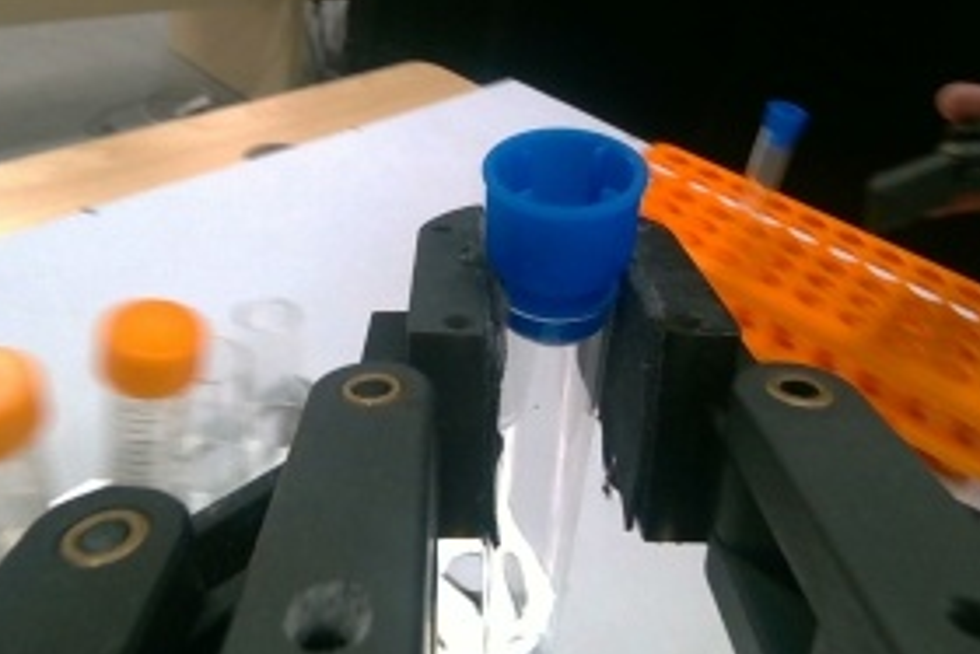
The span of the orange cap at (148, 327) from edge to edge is 0.7 inches.
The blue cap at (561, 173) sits 3.8 inches from the camera.
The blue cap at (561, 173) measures 0.7 inches across.
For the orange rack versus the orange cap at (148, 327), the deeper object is the orange rack.
